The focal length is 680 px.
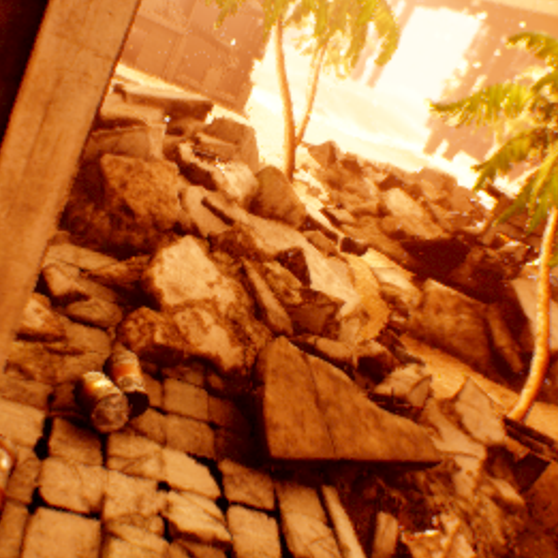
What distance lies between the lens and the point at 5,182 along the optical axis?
2796mm

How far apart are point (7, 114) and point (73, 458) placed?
261 inches

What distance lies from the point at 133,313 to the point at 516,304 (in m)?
12.9

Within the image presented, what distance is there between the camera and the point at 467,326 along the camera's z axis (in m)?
20.6

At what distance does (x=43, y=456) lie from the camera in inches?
328

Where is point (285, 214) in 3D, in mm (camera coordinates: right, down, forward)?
(109, -1783, 18865)

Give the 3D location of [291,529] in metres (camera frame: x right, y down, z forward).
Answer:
(0.14, 3.33, 9.25)

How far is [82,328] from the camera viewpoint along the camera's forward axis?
11320mm

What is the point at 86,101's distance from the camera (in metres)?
2.71

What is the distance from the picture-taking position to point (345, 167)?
101 feet

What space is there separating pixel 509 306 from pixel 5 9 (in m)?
19.8

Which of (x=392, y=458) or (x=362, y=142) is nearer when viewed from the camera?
(x=392, y=458)

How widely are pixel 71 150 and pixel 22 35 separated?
49 cm

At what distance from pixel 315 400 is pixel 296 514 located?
1999mm

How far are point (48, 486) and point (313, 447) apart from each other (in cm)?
402

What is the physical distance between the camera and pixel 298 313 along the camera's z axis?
1405 cm

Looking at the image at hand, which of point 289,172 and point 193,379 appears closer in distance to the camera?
point 193,379

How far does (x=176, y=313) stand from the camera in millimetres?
12140

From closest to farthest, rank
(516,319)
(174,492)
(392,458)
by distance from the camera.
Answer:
(174,492), (392,458), (516,319)

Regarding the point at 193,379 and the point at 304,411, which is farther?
the point at 193,379

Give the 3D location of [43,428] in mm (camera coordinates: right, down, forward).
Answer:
(-3080, 1937, 8730)

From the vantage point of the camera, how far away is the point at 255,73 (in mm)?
76016

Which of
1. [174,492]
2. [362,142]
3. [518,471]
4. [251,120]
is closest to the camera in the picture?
[174,492]
